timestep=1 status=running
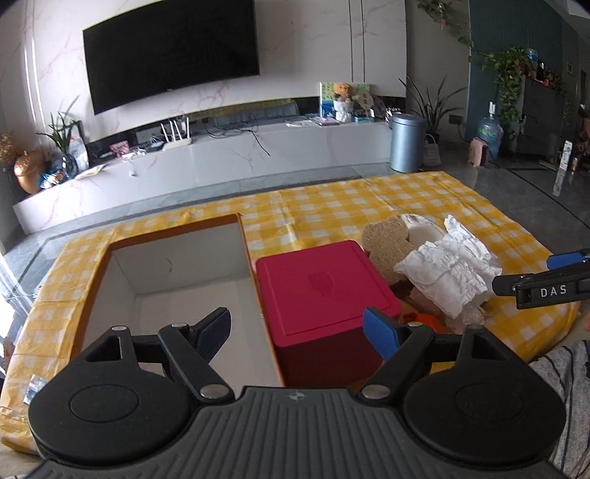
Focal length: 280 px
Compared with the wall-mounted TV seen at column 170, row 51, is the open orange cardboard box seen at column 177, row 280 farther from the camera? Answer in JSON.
{"result": false}
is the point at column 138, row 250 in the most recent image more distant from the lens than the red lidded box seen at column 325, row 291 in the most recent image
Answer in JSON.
{"result": true}
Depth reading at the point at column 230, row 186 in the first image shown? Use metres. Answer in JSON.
{"result_m": 1.74}
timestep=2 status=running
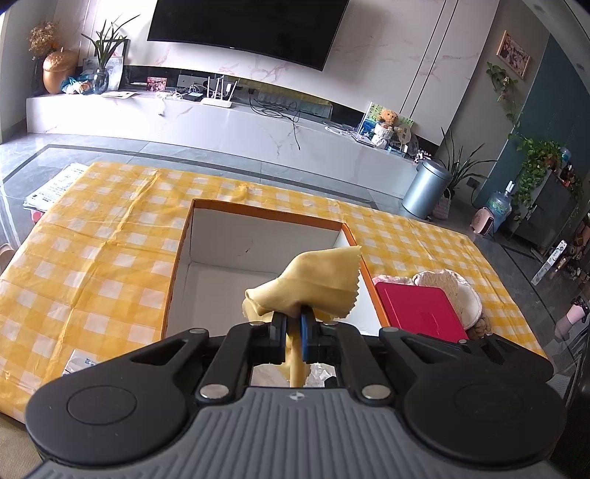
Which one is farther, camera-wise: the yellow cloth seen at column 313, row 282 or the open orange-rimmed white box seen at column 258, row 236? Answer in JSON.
{"result": "open orange-rimmed white box"}
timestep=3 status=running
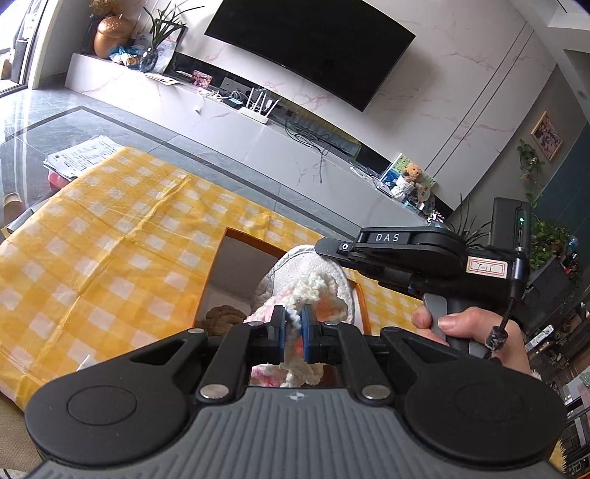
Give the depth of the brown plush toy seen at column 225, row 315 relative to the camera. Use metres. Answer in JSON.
{"result_m": 0.32}
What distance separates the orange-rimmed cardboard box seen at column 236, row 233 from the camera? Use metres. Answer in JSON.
{"result_m": 0.35}
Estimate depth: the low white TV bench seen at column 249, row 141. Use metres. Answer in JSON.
{"result_m": 1.65}
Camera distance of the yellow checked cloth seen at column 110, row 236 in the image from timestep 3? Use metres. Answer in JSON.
{"result_m": 0.36}
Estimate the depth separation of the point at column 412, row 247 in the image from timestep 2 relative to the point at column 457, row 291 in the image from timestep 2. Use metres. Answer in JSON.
{"result_m": 0.22}
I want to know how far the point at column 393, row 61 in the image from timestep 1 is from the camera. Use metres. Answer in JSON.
{"result_m": 1.71}
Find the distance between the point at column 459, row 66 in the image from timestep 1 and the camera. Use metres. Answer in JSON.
{"result_m": 1.79}
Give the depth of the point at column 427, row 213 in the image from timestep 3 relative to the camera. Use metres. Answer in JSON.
{"result_m": 2.04}
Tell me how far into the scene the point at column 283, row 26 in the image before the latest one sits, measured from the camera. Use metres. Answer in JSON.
{"result_m": 1.30}
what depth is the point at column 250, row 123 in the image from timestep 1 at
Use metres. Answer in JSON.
{"result_m": 1.83}
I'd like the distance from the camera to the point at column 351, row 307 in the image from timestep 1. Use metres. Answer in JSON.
{"result_m": 0.23}
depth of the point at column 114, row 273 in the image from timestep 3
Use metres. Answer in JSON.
{"result_m": 0.32}
